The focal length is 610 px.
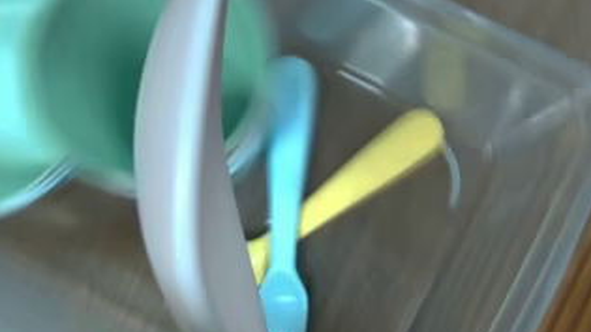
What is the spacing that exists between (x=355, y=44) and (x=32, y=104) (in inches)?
6.82

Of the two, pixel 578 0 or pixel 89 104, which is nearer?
pixel 89 104

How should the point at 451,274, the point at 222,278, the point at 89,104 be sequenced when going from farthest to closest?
1. the point at 451,274
2. the point at 89,104
3. the point at 222,278

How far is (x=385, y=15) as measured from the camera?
315 mm

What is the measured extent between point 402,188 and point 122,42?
0.155 m

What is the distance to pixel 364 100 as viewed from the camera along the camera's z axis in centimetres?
31.1

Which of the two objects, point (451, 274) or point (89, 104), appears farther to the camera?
point (451, 274)

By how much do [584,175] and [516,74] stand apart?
2.33 inches

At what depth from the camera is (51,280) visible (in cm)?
30.8

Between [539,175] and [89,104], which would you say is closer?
[89,104]

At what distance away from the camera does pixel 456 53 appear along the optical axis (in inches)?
12.26

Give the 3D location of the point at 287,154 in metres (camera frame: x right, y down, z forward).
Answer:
(-0.004, -0.005, 0.299)

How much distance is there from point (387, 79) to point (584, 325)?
15.4cm

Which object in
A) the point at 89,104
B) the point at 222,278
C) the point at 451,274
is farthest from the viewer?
the point at 451,274

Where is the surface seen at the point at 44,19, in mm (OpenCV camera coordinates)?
(-79, -46, 192)

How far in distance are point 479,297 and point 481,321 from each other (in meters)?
0.012

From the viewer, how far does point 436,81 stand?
0.311 meters

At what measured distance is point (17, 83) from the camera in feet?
0.987

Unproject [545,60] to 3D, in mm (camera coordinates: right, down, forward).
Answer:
(122, -51, 309)

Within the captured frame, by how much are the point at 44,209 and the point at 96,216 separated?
1.13 inches

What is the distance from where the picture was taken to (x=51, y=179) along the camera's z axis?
0.263 meters

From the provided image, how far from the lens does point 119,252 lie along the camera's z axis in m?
0.308

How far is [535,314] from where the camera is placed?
0.296m
